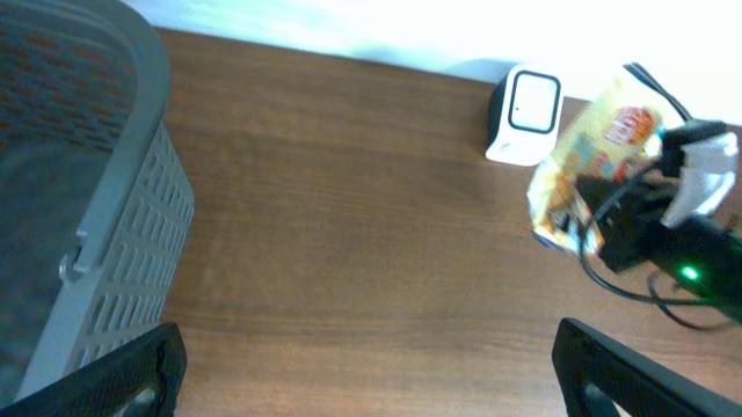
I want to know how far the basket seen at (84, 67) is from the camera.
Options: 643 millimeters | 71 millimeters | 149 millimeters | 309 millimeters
309 millimeters
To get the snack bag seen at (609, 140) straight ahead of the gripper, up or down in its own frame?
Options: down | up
down
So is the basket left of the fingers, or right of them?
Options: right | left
left
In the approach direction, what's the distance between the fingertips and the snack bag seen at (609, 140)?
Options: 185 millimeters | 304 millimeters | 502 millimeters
304 millimeters
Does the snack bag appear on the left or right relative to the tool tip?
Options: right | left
right
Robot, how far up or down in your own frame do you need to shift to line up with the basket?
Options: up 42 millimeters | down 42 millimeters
up 42 millimeters
